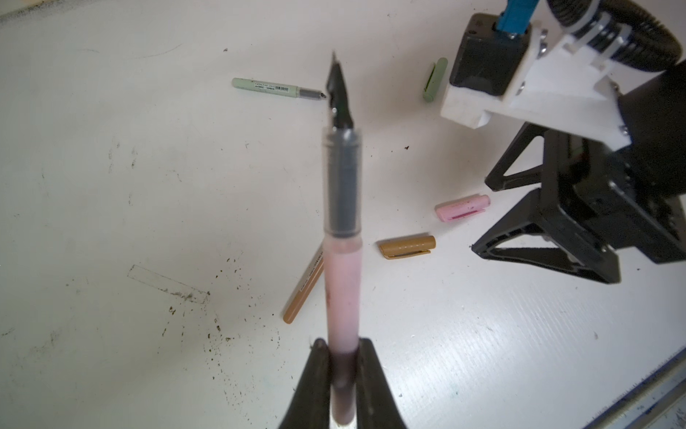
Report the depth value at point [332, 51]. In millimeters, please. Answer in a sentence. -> Point [332, 51] appears at a camera distance of 315 millimeters.
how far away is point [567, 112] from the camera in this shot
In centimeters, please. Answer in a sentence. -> From the lens, point [567, 112] is about 12.8 centimeters away.
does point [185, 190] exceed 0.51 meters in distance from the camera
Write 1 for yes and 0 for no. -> 0
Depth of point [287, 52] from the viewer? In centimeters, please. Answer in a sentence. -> The range from the camera to point [287, 52] is 31.4 centimeters.
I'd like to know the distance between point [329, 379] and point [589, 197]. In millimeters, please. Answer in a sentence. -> The vector from point [329, 379] to point [589, 197] has a length of 153 millimeters.
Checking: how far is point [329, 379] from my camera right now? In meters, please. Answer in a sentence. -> Point [329, 379] lies at roughly 0.081 meters from the camera.
